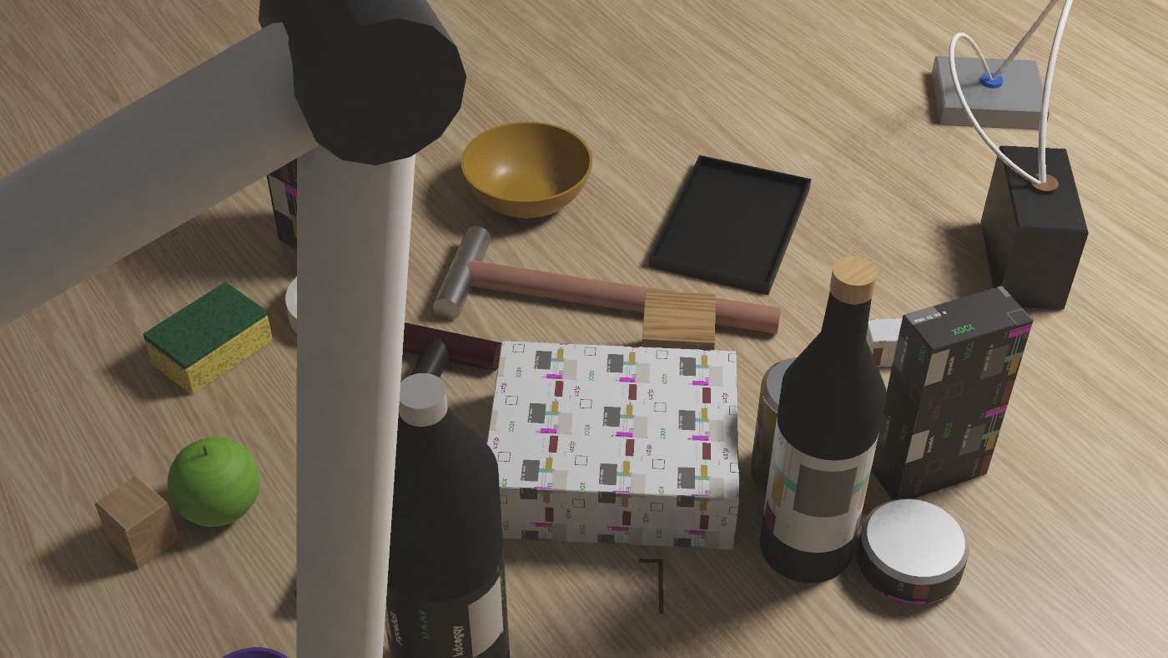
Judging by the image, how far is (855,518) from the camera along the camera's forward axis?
1108 mm

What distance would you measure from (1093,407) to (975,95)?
0.45 m

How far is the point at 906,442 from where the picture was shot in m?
1.16

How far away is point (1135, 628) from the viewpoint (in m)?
1.11

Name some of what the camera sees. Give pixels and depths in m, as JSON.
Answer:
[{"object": "bottle", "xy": [825, 437], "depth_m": 1.026}, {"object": "can", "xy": [913, 551], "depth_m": 1.125}]

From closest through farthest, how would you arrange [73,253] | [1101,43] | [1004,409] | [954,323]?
[73,253] < [954,323] < [1004,409] < [1101,43]

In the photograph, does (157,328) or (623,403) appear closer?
(623,403)

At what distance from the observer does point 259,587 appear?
44.95 inches

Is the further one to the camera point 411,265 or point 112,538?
point 411,265

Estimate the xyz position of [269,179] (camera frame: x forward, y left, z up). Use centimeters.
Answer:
(139.1, 30.6, 14.6)

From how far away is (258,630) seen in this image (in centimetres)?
111.3

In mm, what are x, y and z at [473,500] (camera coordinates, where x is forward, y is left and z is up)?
(899, 70, -108)

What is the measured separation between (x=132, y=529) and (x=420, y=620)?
29.6 cm

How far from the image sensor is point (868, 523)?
1.15m

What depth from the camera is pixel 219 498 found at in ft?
3.75

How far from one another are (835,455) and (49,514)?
652 mm

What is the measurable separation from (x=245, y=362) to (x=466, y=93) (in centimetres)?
46.8

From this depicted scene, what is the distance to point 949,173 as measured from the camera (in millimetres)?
1530
